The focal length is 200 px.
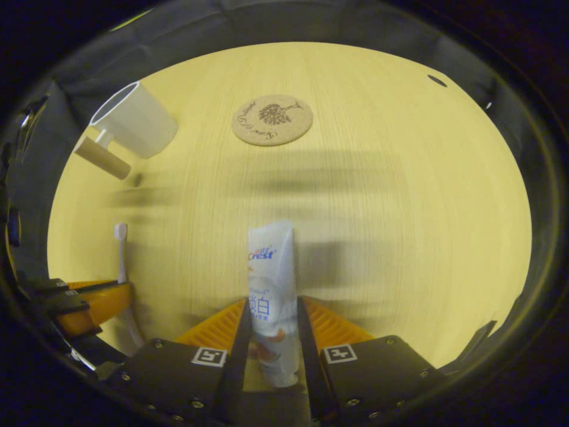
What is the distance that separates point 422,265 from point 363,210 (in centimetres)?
8.6

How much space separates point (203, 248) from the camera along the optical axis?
160mm

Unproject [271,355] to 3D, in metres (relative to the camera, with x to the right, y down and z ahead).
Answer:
(-0.007, 0.124, 0.108)

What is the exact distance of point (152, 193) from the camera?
18.1 centimetres

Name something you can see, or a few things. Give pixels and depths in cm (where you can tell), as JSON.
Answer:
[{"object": "toothpaste", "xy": [271, 279], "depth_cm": 12.8}, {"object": "brush", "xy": [120, 248]}]

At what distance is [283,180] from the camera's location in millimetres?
171

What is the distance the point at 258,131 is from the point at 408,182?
0.546 feet

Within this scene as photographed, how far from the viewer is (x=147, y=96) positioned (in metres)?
0.125

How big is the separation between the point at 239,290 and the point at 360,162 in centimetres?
17.3

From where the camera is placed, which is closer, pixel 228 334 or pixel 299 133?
pixel 228 334

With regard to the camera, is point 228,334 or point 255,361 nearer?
point 228,334

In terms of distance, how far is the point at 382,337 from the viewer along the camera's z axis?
0.218 ft

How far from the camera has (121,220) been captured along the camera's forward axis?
176 millimetres

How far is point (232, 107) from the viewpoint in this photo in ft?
0.671

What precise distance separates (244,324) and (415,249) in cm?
15.8

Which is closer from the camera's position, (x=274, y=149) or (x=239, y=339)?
(x=239, y=339)

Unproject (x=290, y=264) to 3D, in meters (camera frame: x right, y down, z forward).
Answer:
(0.004, 0.042, 0.135)

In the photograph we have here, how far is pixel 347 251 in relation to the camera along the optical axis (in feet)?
0.491
